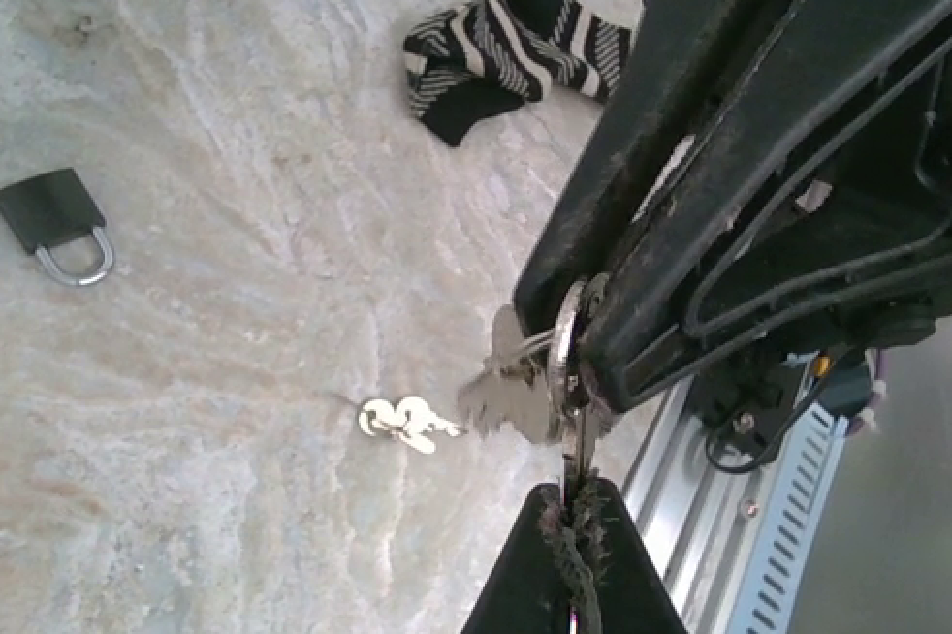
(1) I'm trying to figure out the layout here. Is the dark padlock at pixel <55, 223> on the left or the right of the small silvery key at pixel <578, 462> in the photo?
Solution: Left
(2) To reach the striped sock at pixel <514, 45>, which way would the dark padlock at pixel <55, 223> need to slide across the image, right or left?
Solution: Right
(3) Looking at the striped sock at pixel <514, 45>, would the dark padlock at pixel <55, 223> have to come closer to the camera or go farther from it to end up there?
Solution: Farther
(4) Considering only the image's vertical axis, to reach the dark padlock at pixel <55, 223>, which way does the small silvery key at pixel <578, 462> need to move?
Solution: Up
